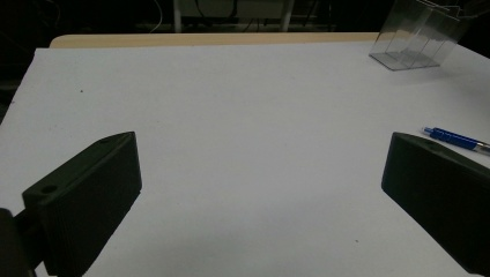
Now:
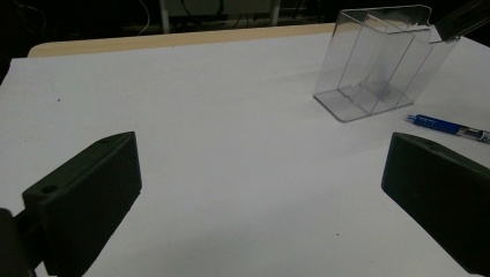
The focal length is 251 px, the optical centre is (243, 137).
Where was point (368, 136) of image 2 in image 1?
[384, 146]
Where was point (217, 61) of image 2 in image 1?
[236, 63]
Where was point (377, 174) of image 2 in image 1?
hidden
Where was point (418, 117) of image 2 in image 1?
[435, 130]
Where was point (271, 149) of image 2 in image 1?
[289, 152]
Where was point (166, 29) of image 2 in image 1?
[178, 29]
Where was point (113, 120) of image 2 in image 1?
[135, 114]
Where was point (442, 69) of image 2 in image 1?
[457, 85]
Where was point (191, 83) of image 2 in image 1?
[210, 83]
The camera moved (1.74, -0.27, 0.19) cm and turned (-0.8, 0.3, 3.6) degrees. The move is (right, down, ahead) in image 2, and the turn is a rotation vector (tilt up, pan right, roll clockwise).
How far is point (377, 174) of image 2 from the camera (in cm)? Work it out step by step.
Same point in image 1: hidden, so can't triangulate
Depth by eye ≈ 23.1 cm
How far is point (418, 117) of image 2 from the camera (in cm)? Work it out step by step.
Same point in image 1: (435, 130)
Lens distortion: small
Corrected for the turn = (435, 130) rotated by (0.8, -0.3, -3.6) degrees = (432, 115)
Shift in x = 432 − 418 = 14 px
Pixels from centre = 432 − 243 = 189 px
Depth = (focal length × move right − pixels from centre × move ahead) ÷ shift = (251 × 1.74 − 189 × 0.19) ÷ 14 = (436.74 − 35.91) ÷ 14 = 400.83 ÷ 14 = 28.6 cm
